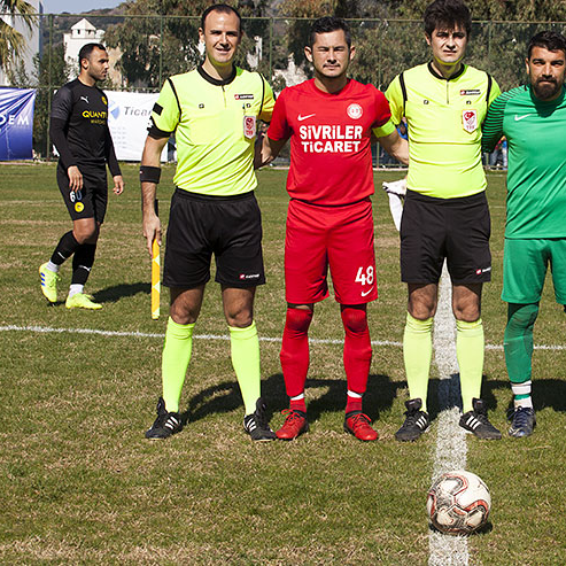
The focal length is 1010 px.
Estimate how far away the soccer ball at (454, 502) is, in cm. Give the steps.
Edges: (426, 502), (491, 502)
Physical span ≈ 26.5 cm
Span in pixels = 491 - 426 = 65 px
Distance from the camera = focal length · physical span / span in pixels = 1010 · 26.5 / 65 = 411.8 cm
